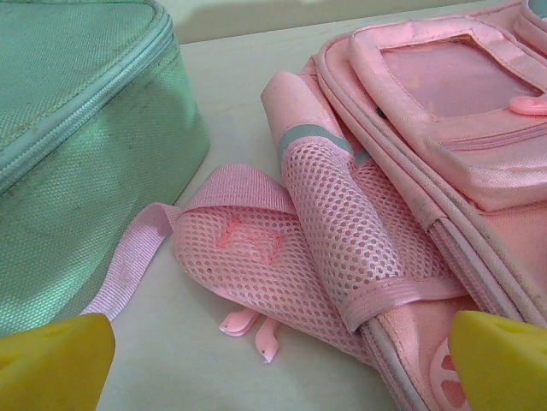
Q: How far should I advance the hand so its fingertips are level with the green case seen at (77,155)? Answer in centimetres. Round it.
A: 7
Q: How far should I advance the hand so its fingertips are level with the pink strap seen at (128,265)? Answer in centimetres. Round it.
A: 7
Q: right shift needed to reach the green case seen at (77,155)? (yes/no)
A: No
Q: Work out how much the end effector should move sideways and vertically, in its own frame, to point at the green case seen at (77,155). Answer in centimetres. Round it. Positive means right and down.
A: (-9, -3)
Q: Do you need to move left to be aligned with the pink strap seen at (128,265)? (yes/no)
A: Yes
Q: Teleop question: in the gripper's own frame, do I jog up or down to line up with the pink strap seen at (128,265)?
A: down
